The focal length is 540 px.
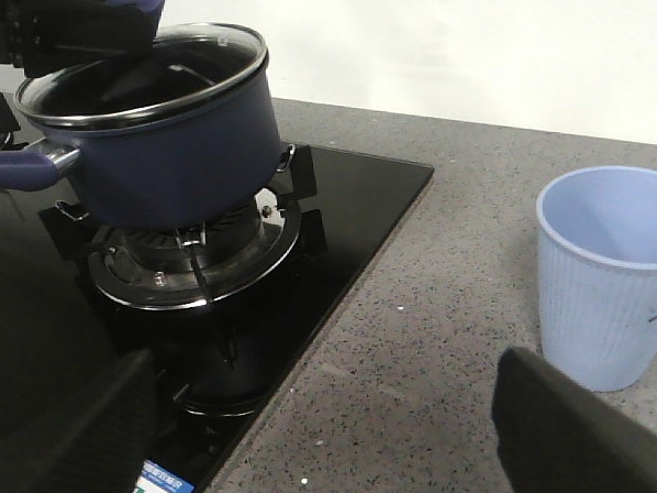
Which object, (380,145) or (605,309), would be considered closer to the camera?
(605,309)

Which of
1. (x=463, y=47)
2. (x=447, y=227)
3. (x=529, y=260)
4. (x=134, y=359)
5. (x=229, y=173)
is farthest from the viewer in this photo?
(x=463, y=47)

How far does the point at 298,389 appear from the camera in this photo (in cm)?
34.2

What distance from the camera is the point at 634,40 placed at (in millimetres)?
459

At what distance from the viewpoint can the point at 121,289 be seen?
1.364 feet

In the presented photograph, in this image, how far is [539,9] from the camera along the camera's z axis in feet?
1.567

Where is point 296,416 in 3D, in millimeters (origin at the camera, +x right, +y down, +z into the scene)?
(-20, 102, 327)

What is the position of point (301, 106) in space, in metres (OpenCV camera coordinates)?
(-0.033, -0.173, 0.666)

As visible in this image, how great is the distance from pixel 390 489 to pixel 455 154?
34.5cm

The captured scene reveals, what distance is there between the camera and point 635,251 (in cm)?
30.9

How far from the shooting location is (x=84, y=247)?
44.9 cm

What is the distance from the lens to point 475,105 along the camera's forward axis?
0.566 metres

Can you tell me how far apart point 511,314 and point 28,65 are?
13.34 inches

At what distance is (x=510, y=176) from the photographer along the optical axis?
49.6cm

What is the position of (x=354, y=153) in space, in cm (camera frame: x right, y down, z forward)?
(2.6, -9.4, 54.7)

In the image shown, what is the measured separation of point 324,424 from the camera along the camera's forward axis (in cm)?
32.1

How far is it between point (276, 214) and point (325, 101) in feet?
0.767

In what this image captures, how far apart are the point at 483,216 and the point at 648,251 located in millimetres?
166

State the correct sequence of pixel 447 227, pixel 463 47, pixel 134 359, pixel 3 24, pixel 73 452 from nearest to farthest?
pixel 73 452 < pixel 134 359 < pixel 3 24 < pixel 447 227 < pixel 463 47

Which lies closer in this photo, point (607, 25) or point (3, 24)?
point (3, 24)

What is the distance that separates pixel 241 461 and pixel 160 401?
2.72 inches

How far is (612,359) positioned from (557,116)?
1.039ft

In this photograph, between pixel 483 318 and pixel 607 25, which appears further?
pixel 607 25
